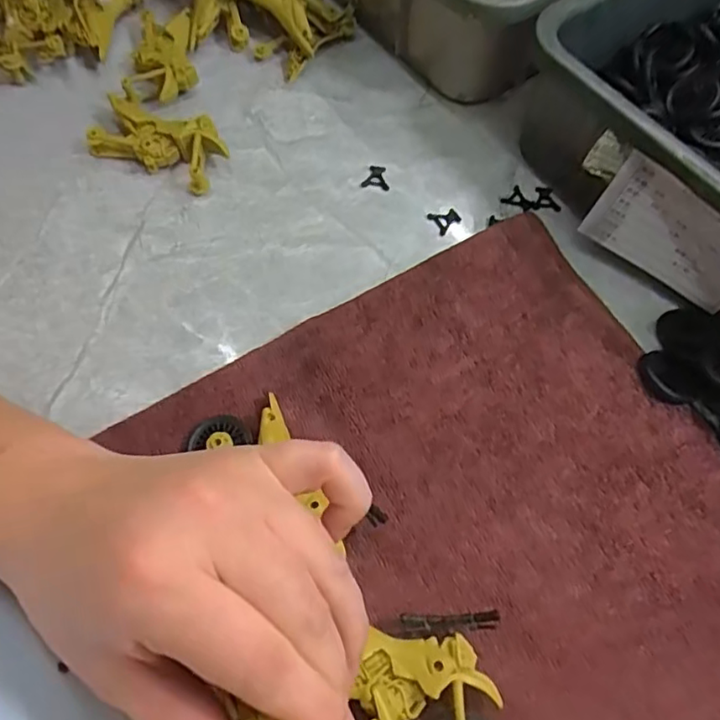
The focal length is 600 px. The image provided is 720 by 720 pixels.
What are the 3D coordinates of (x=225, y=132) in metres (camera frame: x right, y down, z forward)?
(-0.105, -0.178, 0.470)

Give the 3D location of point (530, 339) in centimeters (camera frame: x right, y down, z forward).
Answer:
(11.2, -1.3, 39.5)

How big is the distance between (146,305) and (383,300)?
0.158 m

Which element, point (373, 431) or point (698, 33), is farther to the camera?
point (698, 33)

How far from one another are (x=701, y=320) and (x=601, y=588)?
19.6cm

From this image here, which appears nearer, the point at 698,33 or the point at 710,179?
the point at 710,179

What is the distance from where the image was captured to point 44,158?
467mm

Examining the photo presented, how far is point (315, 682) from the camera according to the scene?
16.6 centimetres

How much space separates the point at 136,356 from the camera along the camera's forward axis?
38.3 cm

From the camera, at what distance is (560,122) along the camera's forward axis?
433mm

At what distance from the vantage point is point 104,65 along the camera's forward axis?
0.506 meters

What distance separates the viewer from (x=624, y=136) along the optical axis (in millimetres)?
371

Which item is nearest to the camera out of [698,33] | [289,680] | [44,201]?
[289,680]

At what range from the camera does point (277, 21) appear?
1.676 ft

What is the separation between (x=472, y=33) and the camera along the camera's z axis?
424 millimetres

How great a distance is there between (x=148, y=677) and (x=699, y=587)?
11.75 inches

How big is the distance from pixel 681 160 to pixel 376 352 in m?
0.210

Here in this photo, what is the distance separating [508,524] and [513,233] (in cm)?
20.4

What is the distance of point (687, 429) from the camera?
0.373 meters

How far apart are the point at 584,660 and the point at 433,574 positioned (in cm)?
8.8

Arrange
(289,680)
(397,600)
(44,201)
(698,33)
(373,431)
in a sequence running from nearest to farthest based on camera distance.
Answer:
1. (289,680)
2. (397,600)
3. (373,431)
4. (44,201)
5. (698,33)

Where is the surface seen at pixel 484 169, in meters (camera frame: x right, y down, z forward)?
(0.096, -0.148, 0.465)

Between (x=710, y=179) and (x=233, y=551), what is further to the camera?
(x=710, y=179)
